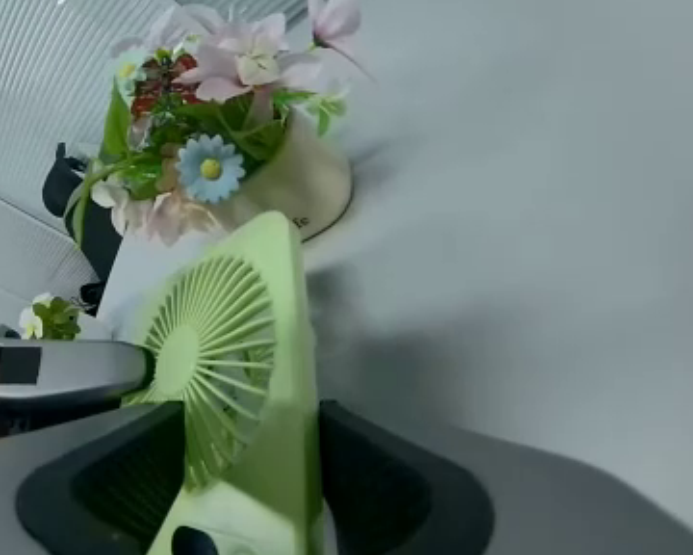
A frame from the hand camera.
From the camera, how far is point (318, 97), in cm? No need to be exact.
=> 13 cm.
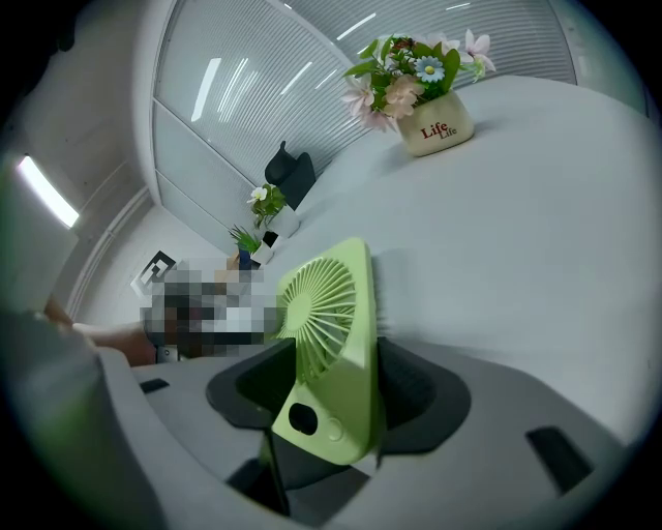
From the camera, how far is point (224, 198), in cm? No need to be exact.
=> 136 cm.
